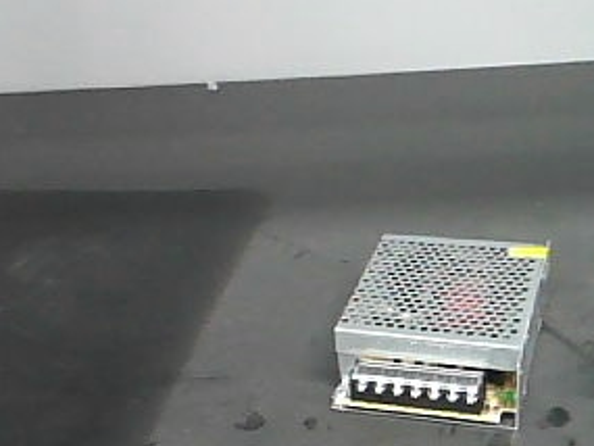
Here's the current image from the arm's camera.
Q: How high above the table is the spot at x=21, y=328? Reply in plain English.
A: Its height is 0.0 centimetres.
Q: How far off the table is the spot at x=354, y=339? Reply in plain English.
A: It's 3.6 centimetres up.
